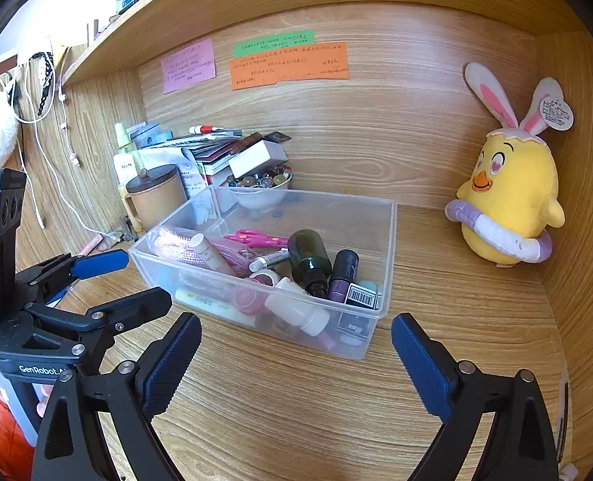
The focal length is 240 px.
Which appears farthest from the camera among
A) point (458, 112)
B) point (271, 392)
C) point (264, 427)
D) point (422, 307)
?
point (458, 112)

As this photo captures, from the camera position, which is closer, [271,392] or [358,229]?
[271,392]

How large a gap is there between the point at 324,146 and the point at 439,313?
0.308m

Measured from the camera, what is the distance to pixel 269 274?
0.233 metres

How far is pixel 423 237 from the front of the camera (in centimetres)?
31.7

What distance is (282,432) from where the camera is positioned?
14.1 cm

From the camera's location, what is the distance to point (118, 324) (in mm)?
95

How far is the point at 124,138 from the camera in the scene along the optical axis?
1.021 ft

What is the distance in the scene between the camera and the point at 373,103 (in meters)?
0.319

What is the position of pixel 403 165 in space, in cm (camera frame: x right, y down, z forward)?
(17.2, -12.3, 35.7)

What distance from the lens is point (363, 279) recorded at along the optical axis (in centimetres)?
26.5

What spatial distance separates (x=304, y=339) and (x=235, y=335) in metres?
0.071

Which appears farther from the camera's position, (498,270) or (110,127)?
(110,127)

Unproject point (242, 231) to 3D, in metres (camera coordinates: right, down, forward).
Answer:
(-0.078, -0.014, 0.349)

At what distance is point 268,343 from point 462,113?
402 mm

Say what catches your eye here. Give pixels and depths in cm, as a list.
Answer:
- purple tube (343, 274): 23.6 cm

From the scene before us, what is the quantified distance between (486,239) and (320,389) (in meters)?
0.222

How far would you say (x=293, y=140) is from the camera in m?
0.400
